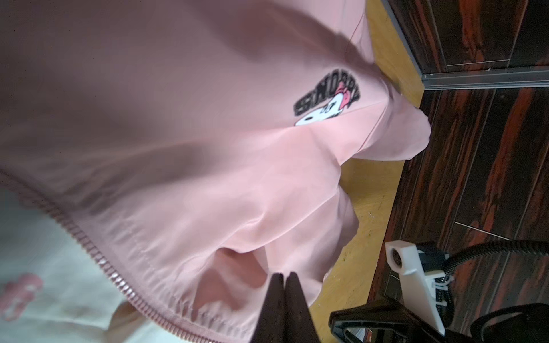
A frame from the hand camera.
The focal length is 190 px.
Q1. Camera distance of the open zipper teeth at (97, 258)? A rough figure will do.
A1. 3 inches

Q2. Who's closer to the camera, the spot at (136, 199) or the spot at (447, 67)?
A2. the spot at (136, 199)

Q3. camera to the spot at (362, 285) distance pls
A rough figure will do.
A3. 22 inches

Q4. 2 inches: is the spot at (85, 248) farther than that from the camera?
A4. yes

